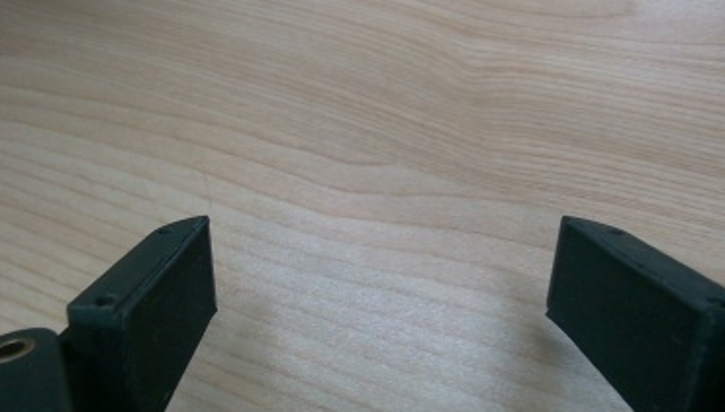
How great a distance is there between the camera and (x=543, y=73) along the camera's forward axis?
154 mm

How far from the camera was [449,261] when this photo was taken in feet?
0.41

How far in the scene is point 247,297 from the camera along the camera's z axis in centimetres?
12.2

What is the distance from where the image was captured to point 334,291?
122mm

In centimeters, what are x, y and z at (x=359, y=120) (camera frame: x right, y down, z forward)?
(-0.1, -2.9, 14.7)

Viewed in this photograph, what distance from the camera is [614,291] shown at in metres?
0.08

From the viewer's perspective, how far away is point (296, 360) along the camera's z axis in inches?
4.48

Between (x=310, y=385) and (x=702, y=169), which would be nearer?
(x=310, y=385)

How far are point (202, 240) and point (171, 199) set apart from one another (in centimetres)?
5.8

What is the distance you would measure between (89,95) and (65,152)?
0.03m

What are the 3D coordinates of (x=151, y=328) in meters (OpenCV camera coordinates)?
(-0.034, 0.020, 0.067)

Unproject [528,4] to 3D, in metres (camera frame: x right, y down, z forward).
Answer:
(0.064, -0.078, 0.169)

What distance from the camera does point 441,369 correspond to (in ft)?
0.37

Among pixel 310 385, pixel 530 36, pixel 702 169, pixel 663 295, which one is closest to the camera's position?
pixel 663 295

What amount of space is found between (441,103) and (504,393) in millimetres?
93

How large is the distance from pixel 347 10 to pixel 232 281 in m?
0.12

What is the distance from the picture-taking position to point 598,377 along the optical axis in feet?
0.36

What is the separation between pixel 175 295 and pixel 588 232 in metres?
0.08

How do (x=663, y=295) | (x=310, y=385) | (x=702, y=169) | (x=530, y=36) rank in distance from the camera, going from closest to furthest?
(x=663, y=295), (x=310, y=385), (x=702, y=169), (x=530, y=36)

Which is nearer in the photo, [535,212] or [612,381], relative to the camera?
[612,381]

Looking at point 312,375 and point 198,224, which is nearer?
point 198,224

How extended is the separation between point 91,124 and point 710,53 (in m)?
0.22

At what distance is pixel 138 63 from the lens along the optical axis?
0.16 m
